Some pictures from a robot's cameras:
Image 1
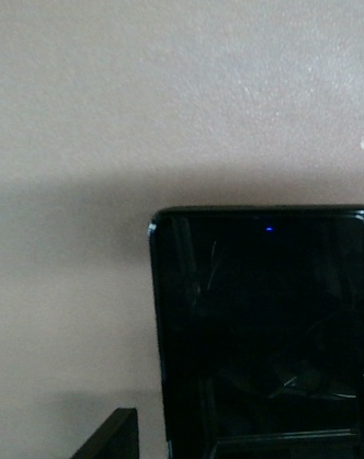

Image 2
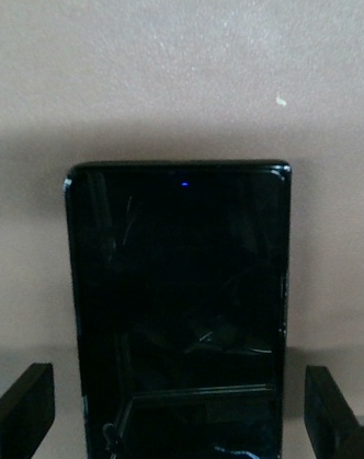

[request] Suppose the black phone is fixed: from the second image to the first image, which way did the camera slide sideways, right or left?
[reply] left
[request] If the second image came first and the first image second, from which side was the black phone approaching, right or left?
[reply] left
